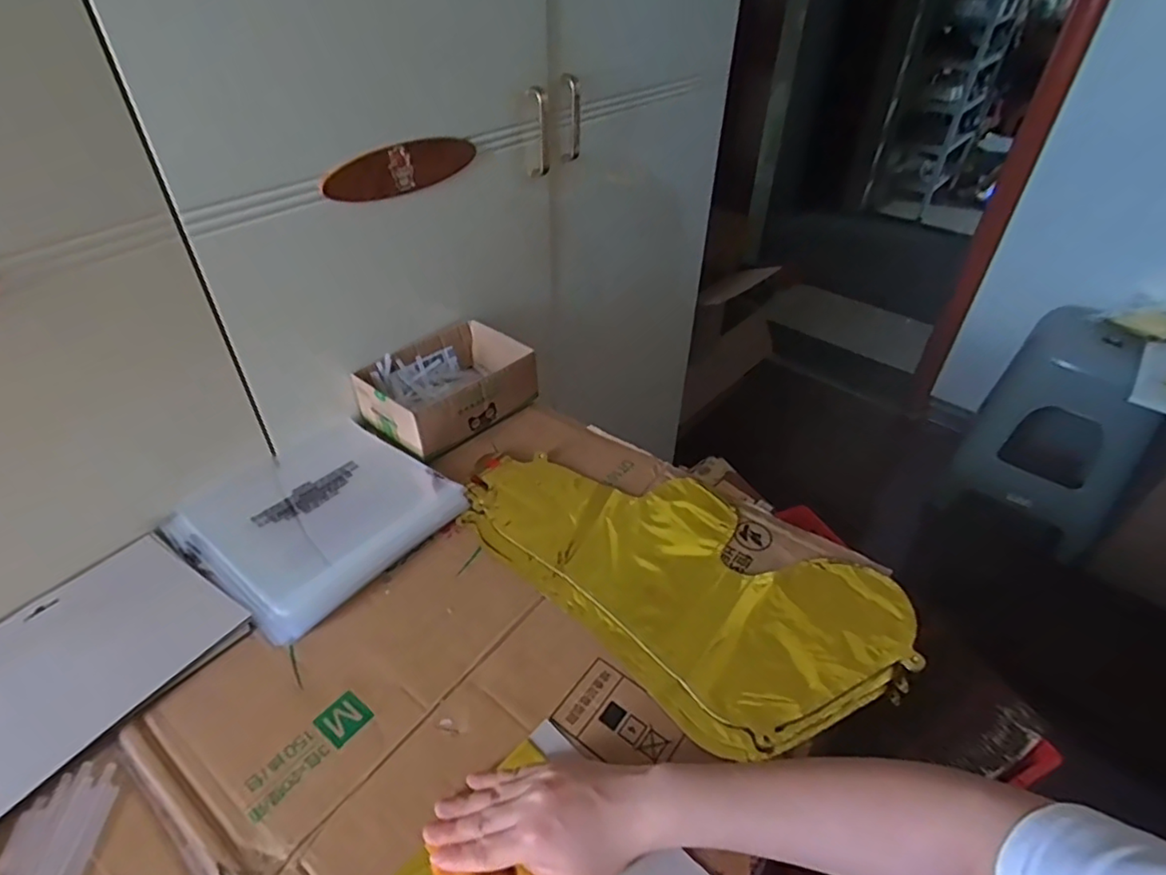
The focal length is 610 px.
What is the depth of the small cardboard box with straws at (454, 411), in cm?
75.6
